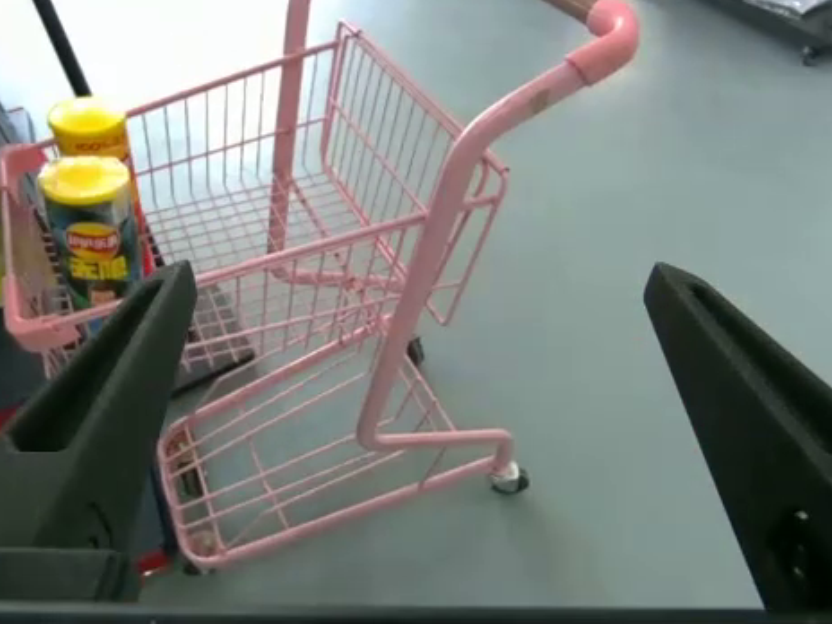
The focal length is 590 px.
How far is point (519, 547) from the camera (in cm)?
110.7
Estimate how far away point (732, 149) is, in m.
1.94
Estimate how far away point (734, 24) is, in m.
2.54
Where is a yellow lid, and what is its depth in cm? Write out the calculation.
Pixel: (85, 178)
Opposite edges: (40, 181), (128, 181)
Size in the image = 128 - 40 = 88 px
Real size ≈ 6.8 cm
Depth = focal length × real size / size in the image = 590 × 6.8 / 88 = 45.6 cm
